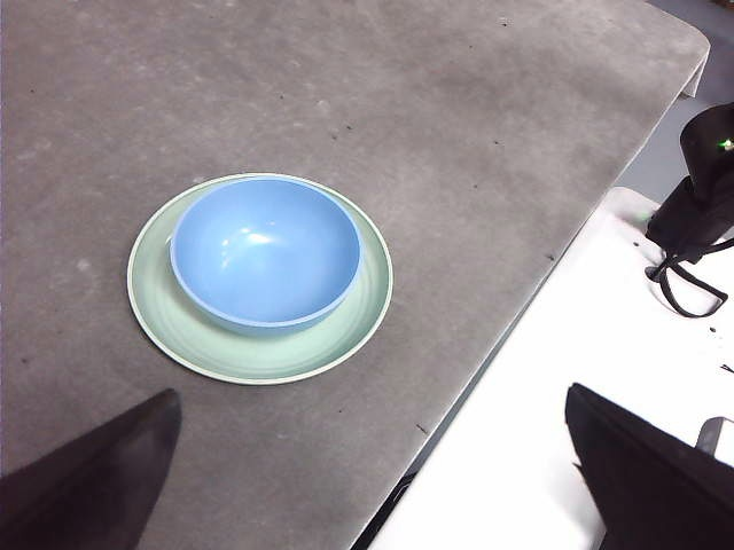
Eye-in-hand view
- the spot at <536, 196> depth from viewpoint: 0.545 meters.
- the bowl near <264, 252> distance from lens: 0.437 meters.
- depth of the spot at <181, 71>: 0.565 meters.
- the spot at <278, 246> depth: 0.441 meters.
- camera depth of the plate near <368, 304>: 0.422 meters.
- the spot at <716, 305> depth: 0.485 meters.
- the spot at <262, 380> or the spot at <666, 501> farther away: The spot at <262, 380>.
